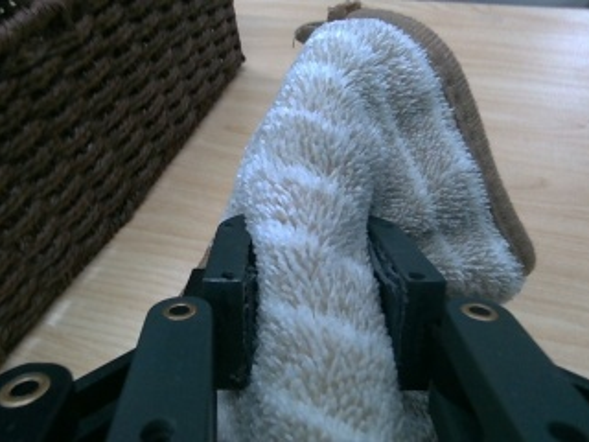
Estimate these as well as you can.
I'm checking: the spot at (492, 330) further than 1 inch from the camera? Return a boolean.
True

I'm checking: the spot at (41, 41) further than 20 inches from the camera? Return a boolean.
False

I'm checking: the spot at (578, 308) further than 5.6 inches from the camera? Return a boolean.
True

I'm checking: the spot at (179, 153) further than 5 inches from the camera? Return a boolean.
True

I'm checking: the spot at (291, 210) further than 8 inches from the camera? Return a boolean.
False

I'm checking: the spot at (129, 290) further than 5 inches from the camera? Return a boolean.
True

